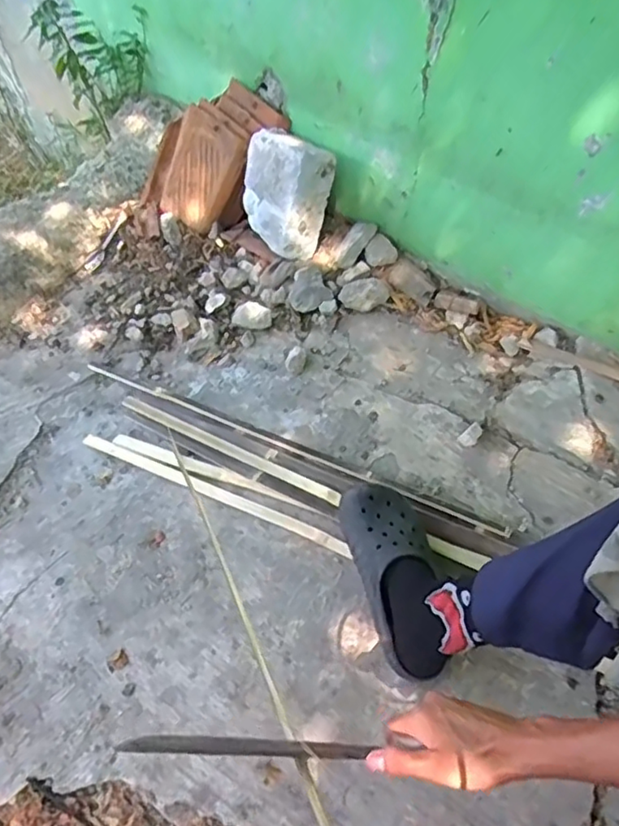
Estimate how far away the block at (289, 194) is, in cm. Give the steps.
Opposite edges: (289, 134), (289, 260)
Physical size ≈ 27.4 cm
Size in pixels = 260 - 134 = 126 px
Focal length ≈ 610 px
Depth = focal length * physical size / size in pixels = 610 * 27.4 / 126 = 132.7 cm
